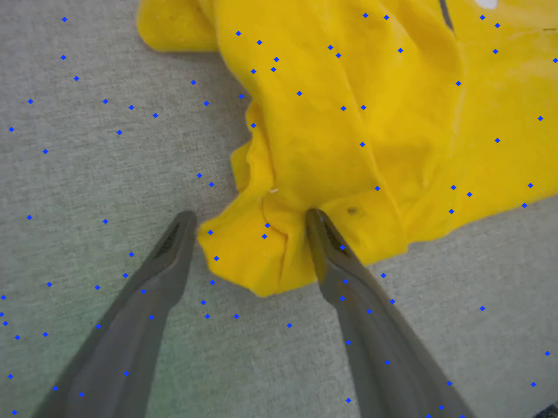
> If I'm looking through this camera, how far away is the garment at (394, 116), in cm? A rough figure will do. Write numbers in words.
ten centimetres
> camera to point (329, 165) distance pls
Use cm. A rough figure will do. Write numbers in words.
eight centimetres
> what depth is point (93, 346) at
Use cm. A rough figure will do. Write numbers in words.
five centimetres
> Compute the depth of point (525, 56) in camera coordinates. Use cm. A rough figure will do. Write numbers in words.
fourteen centimetres
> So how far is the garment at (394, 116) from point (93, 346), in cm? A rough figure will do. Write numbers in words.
eleven centimetres
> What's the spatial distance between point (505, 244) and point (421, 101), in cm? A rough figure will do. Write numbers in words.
eight centimetres
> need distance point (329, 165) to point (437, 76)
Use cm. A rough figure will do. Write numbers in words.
six centimetres
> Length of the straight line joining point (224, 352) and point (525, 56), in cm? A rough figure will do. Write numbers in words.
nineteen centimetres
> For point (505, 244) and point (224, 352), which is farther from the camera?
point (505, 244)
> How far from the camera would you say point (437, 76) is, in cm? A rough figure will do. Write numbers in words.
eleven centimetres
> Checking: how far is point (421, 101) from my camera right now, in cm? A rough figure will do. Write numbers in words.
ten centimetres
